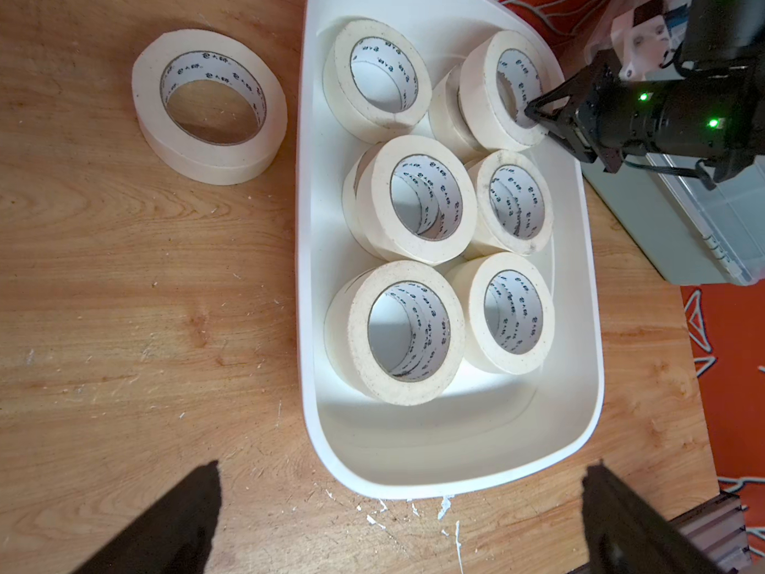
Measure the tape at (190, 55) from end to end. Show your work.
Actual span ≈ 12.0 cm
Opposite edges: (176, 170), (236, 42)
Span in pixels = √((236 - 176)² + (170 - 42)²) = 141 px
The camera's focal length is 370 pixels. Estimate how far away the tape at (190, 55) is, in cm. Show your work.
Depth = focal length × actual span / span in pixels = 370 × 12.0 / 141 = 31.5 cm
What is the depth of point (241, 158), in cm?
31.1
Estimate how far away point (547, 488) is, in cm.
44.9
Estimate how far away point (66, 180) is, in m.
0.281
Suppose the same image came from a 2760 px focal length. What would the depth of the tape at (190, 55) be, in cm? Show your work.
Depth = focal length × actual span / span in pixels = 2760 × 12.0 / 141 = 234.9 cm
